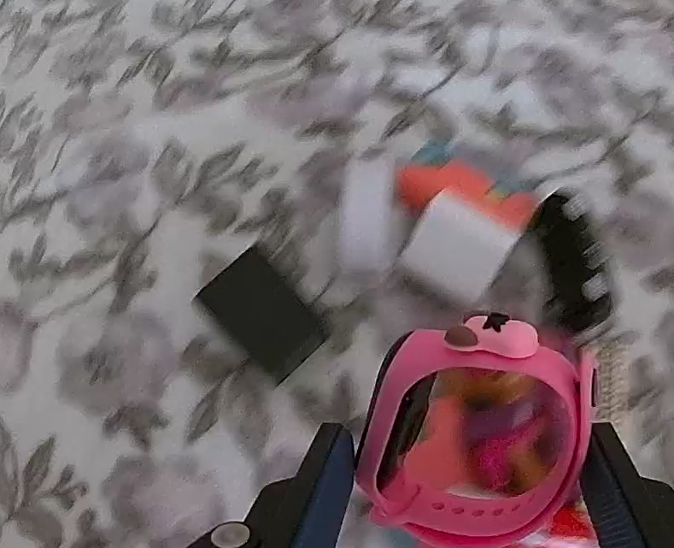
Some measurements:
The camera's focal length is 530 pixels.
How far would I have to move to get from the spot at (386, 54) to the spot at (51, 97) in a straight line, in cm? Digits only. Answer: 26.0
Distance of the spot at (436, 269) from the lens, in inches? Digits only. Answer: 9.4
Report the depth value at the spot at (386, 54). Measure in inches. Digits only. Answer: 13.2
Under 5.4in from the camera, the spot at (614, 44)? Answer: no
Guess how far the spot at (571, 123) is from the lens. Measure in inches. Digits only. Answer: 11.8
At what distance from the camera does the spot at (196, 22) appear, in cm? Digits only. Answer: 37.3
